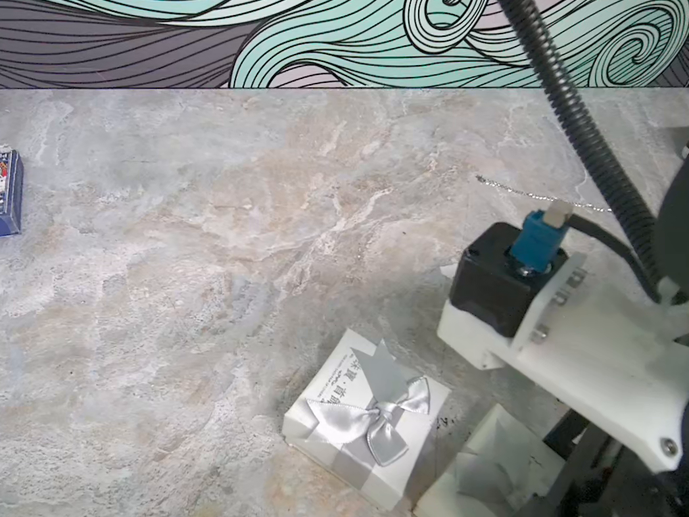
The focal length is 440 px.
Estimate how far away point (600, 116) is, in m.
0.568
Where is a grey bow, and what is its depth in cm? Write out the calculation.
Position in the image: (402, 389)
Edge pixels: (340, 445), (407, 368)
Size in pixels = √((407 − 340)² + (445 − 368)²) = 102 px
Actual size ≈ 6.1 cm
Depth = focal length × actual size ÷ size in pixels = 440 × 6.1 ÷ 102 = 26.3 cm
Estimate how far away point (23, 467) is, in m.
0.253
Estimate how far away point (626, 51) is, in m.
0.650
